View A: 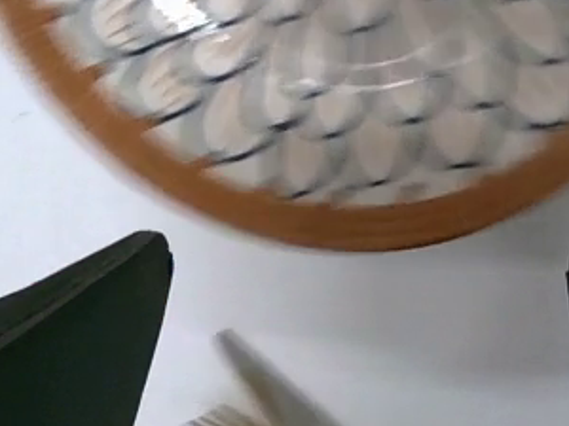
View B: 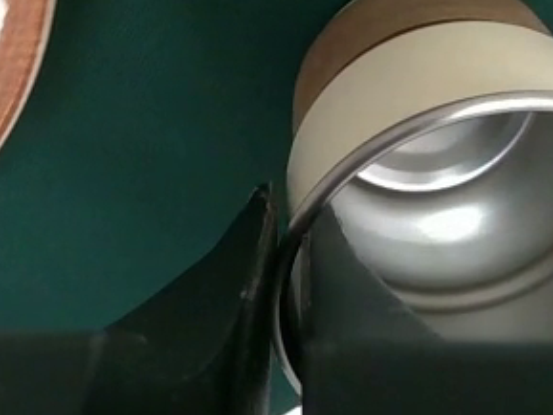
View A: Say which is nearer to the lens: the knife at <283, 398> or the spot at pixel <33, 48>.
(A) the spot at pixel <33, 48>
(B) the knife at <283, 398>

A

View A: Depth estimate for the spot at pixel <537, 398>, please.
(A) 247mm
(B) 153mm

A

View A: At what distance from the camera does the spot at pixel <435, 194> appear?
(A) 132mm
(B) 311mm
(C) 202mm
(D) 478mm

C

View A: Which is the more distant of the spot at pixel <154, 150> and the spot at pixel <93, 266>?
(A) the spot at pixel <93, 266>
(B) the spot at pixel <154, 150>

B

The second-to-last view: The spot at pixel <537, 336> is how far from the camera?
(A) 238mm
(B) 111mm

A

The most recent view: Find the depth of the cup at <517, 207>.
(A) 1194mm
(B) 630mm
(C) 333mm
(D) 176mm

D

